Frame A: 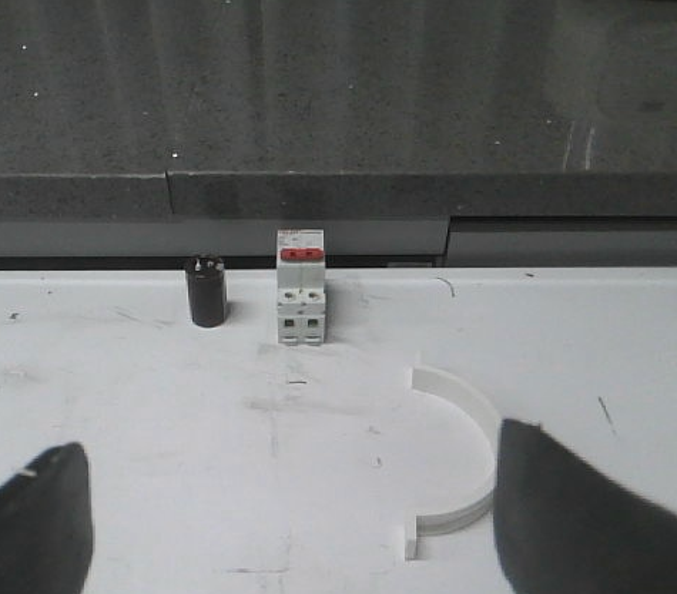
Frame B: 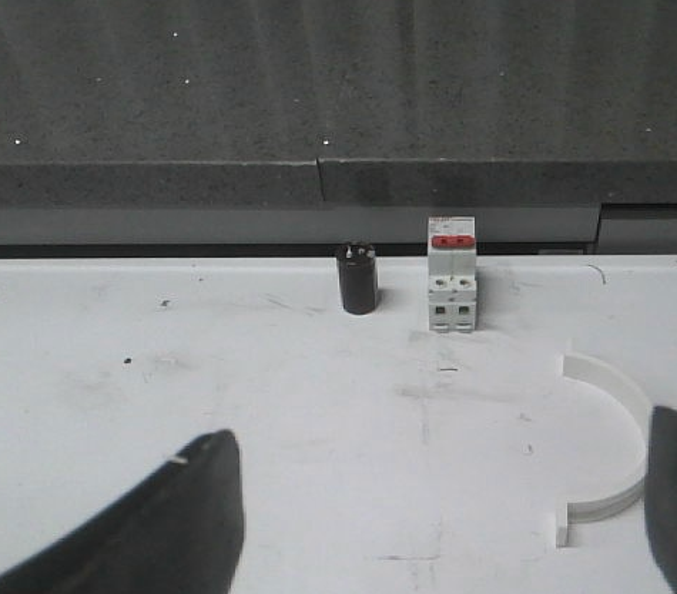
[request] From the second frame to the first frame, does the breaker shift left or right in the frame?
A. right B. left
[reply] B.
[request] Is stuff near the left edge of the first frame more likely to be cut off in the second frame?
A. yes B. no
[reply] B.
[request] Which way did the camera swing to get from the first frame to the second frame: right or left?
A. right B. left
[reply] B.
